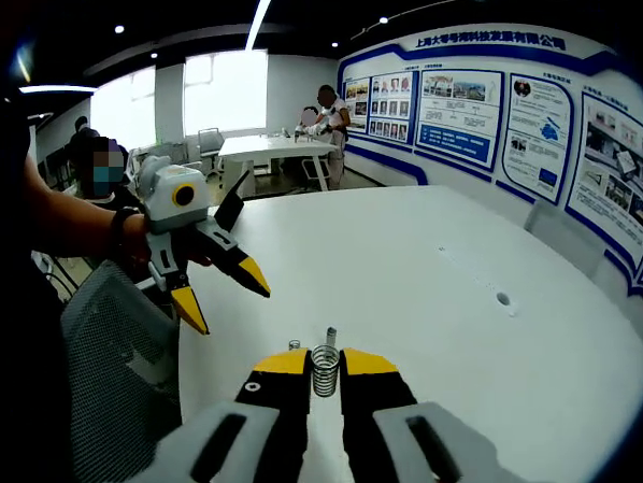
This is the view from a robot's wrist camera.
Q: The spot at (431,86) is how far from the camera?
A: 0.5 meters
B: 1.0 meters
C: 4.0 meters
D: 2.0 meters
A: D
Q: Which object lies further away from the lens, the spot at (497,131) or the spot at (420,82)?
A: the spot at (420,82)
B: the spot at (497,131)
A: A
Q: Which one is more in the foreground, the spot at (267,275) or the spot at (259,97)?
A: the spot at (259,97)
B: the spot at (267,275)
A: B
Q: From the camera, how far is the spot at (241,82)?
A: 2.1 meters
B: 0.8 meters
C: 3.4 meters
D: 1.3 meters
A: C
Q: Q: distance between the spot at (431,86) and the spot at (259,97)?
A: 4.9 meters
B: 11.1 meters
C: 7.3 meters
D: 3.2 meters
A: D
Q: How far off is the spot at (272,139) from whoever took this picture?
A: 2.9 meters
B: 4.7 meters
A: A
